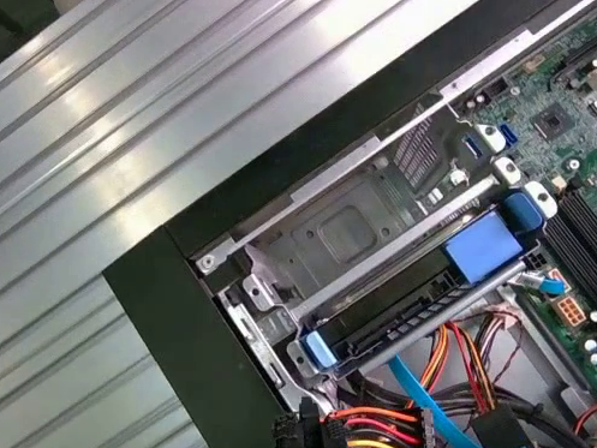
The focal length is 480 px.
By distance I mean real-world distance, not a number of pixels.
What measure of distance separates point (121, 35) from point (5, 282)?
9.39 inches

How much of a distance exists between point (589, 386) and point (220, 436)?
278 millimetres

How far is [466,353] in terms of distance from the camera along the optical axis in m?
0.292

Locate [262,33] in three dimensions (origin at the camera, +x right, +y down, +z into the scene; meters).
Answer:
(-0.030, -0.158, 0.402)

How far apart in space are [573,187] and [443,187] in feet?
0.366

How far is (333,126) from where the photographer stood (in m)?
0.205

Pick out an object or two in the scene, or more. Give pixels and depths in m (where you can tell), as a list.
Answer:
- blue data cable (429, 401)
- disk (405, 314): 0.212 m

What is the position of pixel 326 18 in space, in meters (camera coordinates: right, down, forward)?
(0.022, -0.168, 0.400)

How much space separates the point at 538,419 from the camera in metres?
0.287

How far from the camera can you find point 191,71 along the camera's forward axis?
0.403m

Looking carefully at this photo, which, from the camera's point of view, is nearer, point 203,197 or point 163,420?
point 203,197

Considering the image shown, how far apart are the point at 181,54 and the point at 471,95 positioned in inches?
9.25

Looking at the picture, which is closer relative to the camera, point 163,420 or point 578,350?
point 578,350

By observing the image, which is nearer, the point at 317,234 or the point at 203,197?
the point at 203,197

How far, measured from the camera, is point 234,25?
405 mm

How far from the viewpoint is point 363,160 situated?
0.685ft

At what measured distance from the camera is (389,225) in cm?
36.7

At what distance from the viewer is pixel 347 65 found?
39.4cm
